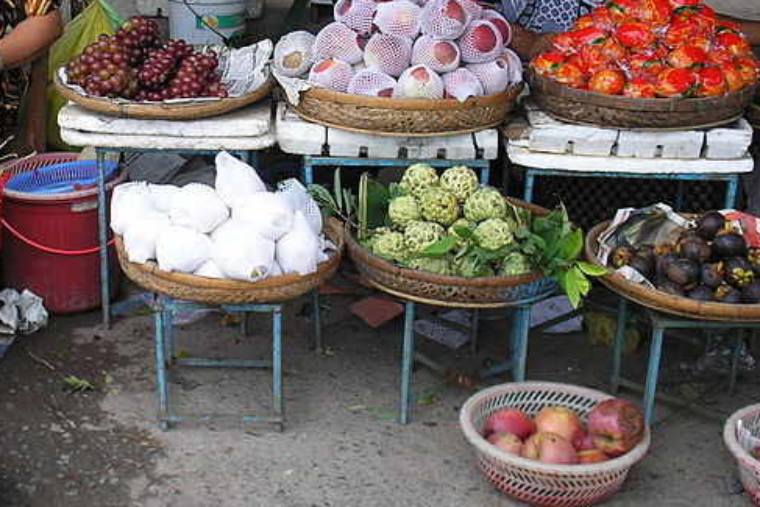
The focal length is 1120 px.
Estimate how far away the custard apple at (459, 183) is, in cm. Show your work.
Edges: (445, 169), (474, 192)
True size: about 9.9 cm
Size in pixels = sqrt((474 - 445)^2 + (192 - 169)^2) = 37 px
Distance from the camera = focal length * true size / size in pixels = 1120 * 9.9 / 37 = 299.7 cm
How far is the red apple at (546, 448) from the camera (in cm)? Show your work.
Edges: (521, 449), (578, 460)
True size: about 13.4 cm
Size in pixels = sqrt((578 - 521)^2 + (460 - 449)^2) = 58 px
Distance from the camera = focal length * true size / size in pixels = 1120 * 13.4 / 58 = 258.8 cm
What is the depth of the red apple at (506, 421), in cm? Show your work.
Edges: (485, 424), (535, 430)
True size: about 12.4 cm
Size in pixels = sqrt((535 - 485)^2 + (430 - 424)^2) = 50 px
Distance from the camera = focal length * true size / size in pixels = 1120 * 12.4 / 50 = 277.8 cm
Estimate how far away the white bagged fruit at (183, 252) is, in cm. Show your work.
Edges: (155, 249), (210, 249)
True size: about 13.9 cm
Size in pixels = 210 - 155 = 55 px
Distance from the camera = focal length * true size / size in pixels = 1120 * 13.9 / 55 = 283.1 cm
